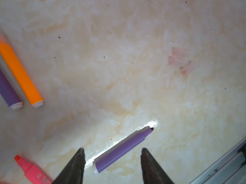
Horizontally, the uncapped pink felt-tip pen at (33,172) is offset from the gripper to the left.
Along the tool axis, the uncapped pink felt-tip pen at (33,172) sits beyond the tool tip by 2.7 cm.
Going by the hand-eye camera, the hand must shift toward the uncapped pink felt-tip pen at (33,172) down.
